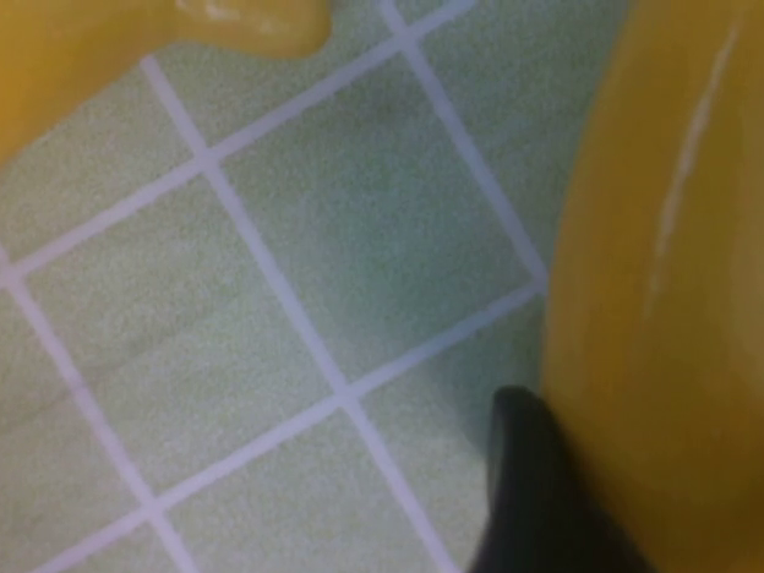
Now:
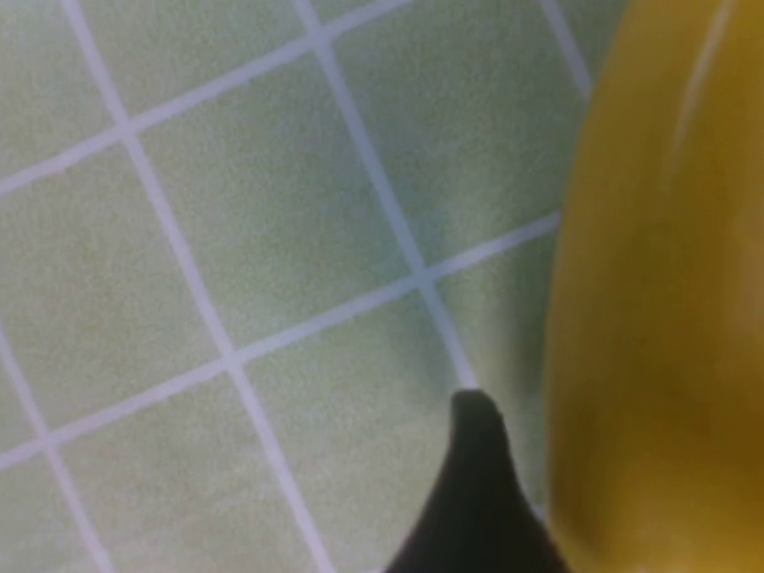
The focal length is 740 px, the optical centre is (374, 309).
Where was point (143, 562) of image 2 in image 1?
out of view
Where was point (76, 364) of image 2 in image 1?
out of view
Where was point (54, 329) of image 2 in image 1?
out of view
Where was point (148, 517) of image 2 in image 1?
out of view
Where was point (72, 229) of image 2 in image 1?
out of view
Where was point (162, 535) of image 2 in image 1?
out of view
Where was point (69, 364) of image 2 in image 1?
out of view
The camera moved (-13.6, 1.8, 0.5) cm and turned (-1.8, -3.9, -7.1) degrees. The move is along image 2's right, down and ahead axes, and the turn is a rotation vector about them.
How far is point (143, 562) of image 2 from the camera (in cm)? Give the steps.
Match in image 1: out of view, so can't triangulate
Estimated depth ~ 15.7 cm
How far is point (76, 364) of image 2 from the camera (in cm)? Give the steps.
Match in image 1: out of view, so can't triangulate
Estimated depth ~ 15.8 cm
